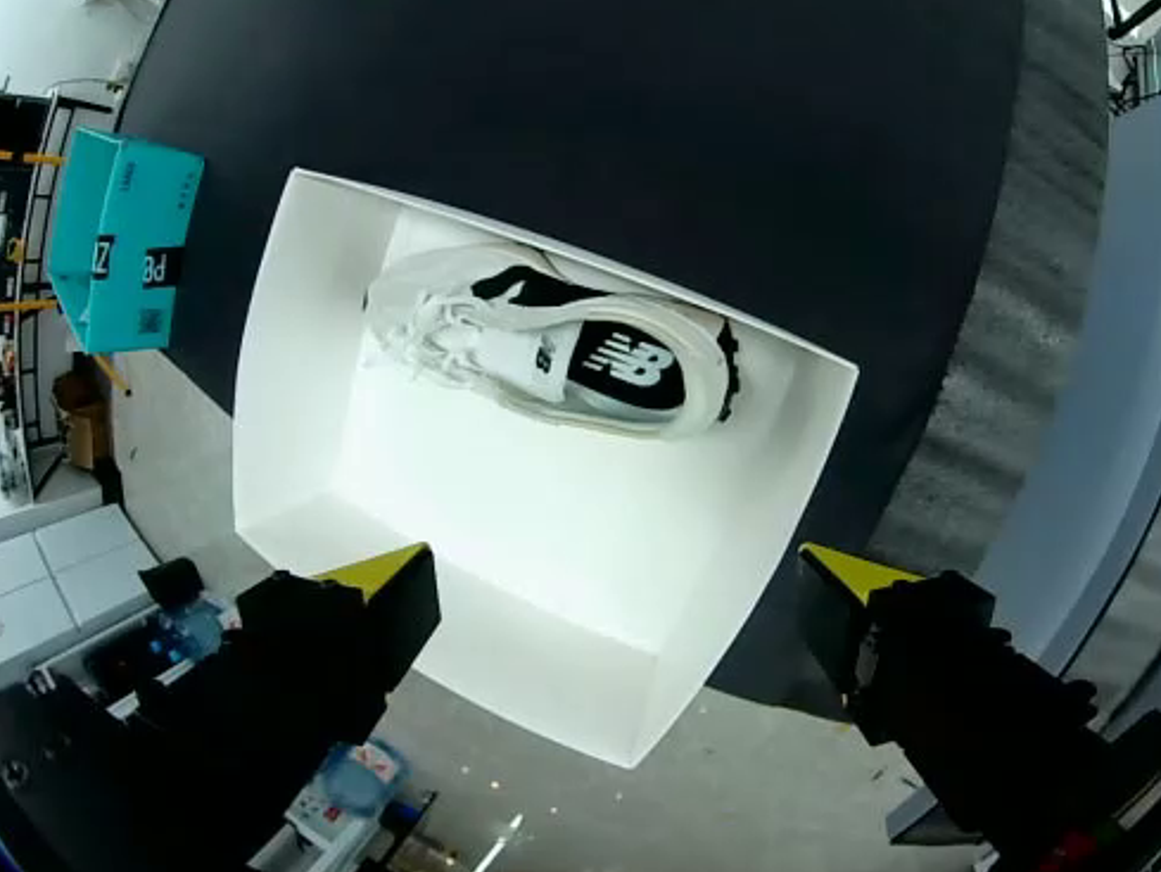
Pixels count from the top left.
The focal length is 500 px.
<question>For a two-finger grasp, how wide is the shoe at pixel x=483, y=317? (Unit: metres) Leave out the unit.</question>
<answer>0.087</answer>
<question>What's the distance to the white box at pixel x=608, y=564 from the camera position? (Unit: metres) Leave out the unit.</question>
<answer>0.400</answer>
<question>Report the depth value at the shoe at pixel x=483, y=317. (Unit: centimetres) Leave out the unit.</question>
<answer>31.6</answer>
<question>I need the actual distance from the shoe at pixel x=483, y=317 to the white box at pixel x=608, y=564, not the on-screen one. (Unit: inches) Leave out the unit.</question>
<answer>9.1</answer>
